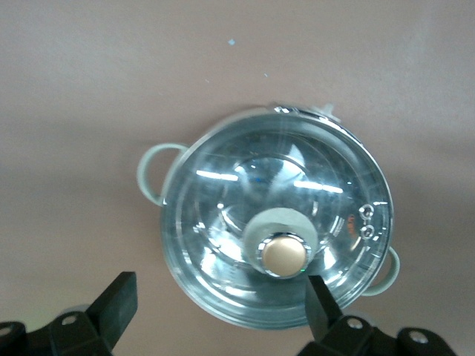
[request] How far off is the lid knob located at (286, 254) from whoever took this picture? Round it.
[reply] The lid knob located at (286, 254) sits about 25cm away.
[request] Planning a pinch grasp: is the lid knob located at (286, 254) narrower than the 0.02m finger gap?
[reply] nope
